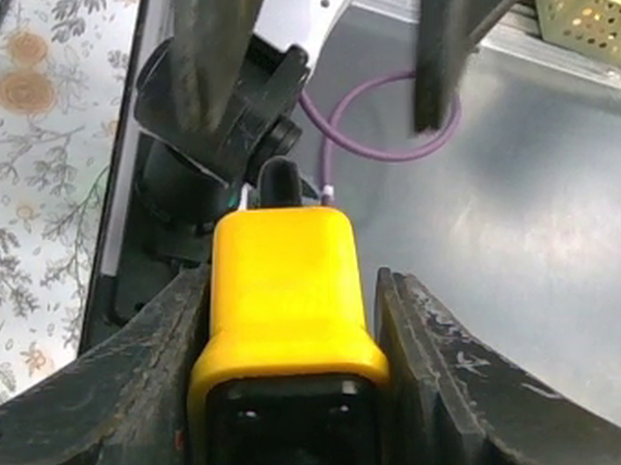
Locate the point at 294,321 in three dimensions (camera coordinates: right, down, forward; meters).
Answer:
(-0.002, 0.012, 0.111)

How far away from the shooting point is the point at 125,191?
51.5cm

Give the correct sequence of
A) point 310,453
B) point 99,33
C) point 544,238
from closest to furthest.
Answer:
point 310,453, point 99,33, point 544,238

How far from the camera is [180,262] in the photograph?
492mm

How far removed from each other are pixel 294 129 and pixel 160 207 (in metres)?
0.113

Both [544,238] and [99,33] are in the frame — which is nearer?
[99,33]

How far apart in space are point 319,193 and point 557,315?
204mm

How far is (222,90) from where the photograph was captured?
5.07 inches

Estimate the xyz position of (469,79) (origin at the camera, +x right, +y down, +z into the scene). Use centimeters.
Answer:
(14.6, -14.1, 71.5)

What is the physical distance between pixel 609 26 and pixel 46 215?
0.581m

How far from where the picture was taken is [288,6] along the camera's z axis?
0.426m

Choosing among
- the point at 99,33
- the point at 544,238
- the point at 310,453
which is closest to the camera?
the point at 310,453

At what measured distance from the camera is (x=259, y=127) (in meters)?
0.401

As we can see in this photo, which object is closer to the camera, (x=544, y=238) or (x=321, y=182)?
(x=321, y=182)

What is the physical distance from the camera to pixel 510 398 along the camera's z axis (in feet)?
0.282

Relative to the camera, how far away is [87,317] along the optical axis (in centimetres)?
46.2

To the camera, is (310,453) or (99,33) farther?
(99,33)

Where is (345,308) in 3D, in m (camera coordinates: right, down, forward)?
(0.005, 0.011, 0.113)

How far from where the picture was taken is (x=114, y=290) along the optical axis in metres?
0.467

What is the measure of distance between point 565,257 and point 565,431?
58.8cm

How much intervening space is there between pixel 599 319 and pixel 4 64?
47.5 cm

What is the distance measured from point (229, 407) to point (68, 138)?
0.447m

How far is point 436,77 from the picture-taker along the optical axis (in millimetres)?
111
